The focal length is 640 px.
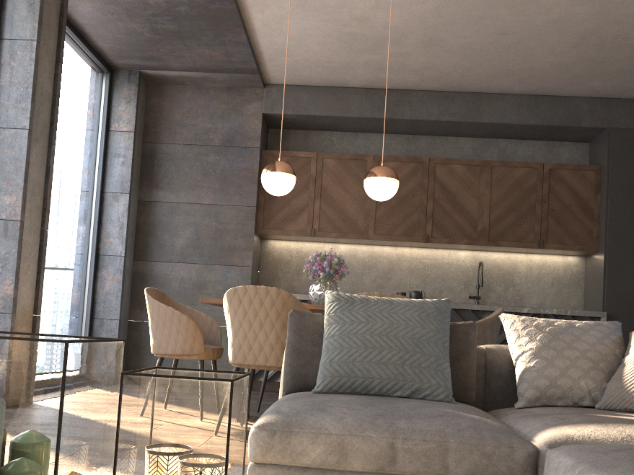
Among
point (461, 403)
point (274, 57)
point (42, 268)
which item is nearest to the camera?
point (461, 403)

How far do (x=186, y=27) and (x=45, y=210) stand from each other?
193 centimetres

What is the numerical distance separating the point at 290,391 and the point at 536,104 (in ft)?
15.9

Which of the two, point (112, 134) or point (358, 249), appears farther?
point (358, 249)

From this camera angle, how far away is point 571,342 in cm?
250

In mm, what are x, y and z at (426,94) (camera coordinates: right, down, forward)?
(1086, -1414, 6453)

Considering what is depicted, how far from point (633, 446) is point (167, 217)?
17.6 feet

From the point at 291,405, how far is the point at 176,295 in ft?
14.6

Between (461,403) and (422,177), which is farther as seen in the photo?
(422,177)

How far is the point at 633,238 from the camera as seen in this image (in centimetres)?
612

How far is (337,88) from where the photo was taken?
21.3 ft

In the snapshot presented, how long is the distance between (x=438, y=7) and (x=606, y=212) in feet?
8.95

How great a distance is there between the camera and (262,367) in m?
3.45

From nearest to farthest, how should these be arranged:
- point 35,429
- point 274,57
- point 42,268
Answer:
point 35,429, point 42,268, point 274,57

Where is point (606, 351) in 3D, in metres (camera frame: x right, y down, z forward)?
(1.14, 0.45, 2.48)

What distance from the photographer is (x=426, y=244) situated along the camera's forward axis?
255 inches

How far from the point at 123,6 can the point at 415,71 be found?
8.53 ft

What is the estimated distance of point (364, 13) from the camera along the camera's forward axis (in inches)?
198

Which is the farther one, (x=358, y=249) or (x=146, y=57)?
(x=358, y=249)

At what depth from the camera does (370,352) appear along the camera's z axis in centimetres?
236

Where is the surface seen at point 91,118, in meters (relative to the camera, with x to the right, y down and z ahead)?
(-2.05, -1.08, 5.93)

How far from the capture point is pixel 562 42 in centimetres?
529

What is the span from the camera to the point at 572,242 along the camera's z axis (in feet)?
20.7
